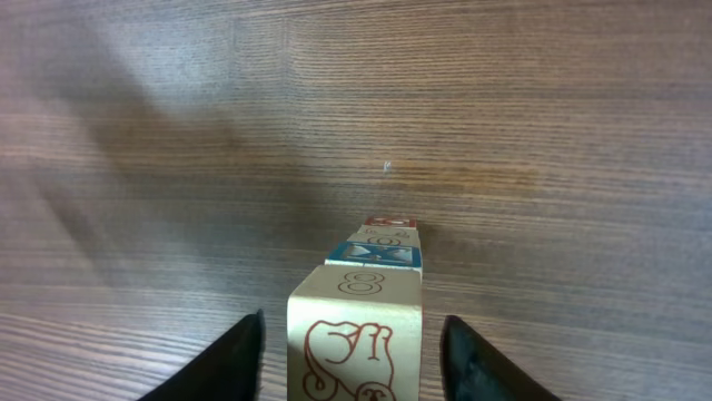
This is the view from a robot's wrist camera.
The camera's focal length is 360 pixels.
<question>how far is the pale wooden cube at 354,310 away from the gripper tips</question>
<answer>0.019 meters</answer>
